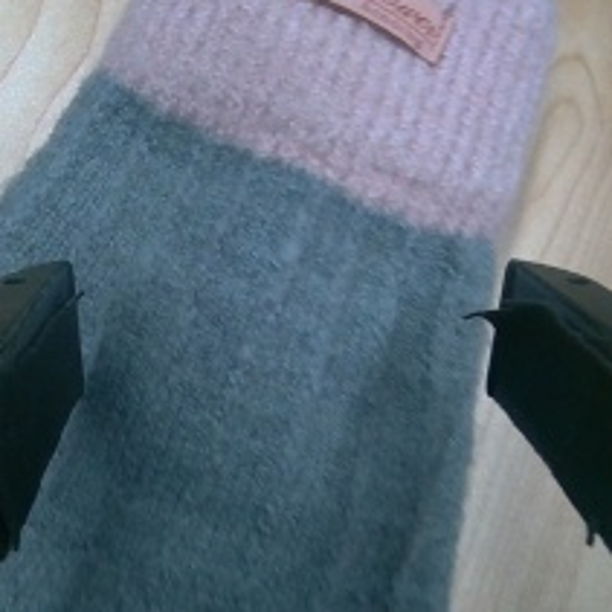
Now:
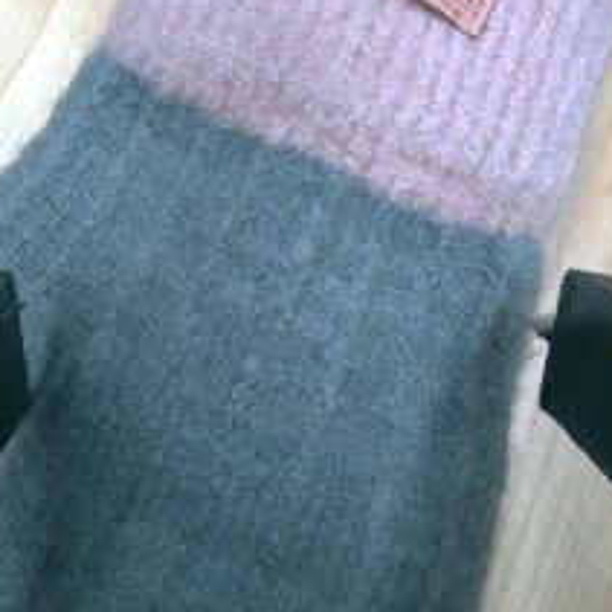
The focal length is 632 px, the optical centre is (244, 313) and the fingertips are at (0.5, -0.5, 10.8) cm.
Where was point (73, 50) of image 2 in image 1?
[55, 63]
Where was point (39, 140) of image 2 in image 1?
[43, 153]
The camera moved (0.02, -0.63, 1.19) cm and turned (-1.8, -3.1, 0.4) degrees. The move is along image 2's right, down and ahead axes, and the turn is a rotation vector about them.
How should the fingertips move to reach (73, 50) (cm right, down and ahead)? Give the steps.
In image 1: (55, 63)
Lens distortion: small
Corrected for the turn = (55, 63) rotated by (1.8, 3.1, -0.4) degrees = (88, 45)
Shift in x = 88 - 73 = 15 px
Pixels from centre = 88 - 244 = -156 px
Depth = (focal length · move right - pixels from centre · move ahead) / shift = (632 · 0.02 - (-156) · 1.19) / 15 = (12.64 - (-185.64)) / 15 = 198.28 / 15 = 13.2 cm
Right of the camera = (x - centre x) · depth / focal length = (73 - 244) · 13.2 / 632 = -3.6 cm
Down from the camera = (y - centre y) · depth / focal length = (50 - 313) · 13.2 / 632 = -5.5 cm
Offset = (right, down, depth) - fingertips = (-3.6, -5.5, 13.2) - (0.5, -0.5, 10.8) = (-4.1, -5.0, 2.4) cm
Would the fingertips close on that exact spot? no
